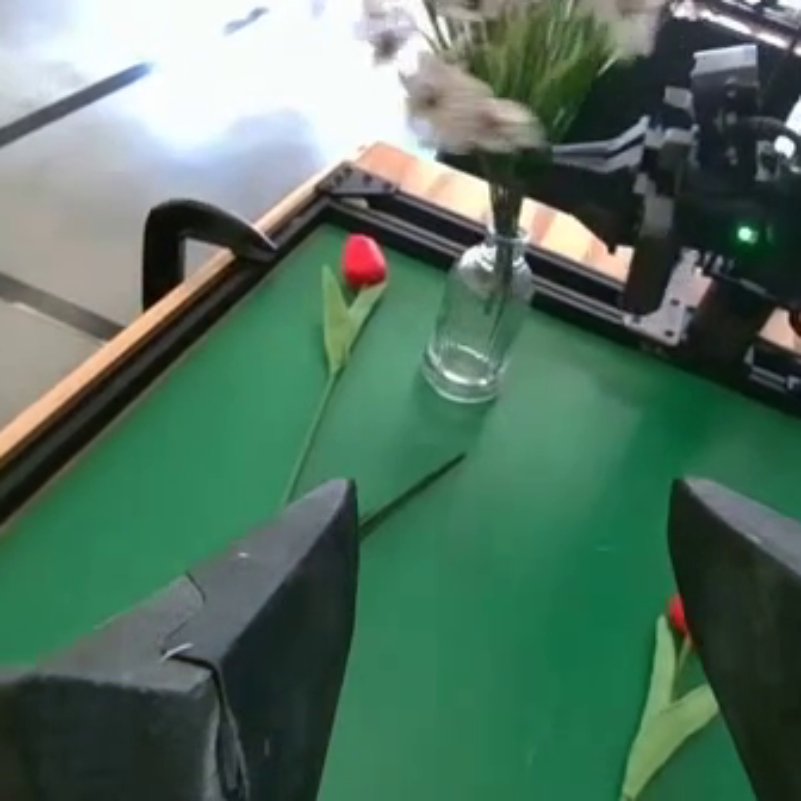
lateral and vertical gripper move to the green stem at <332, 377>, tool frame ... left 3.6 in; down 5.0 in
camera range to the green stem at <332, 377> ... 21.4 in
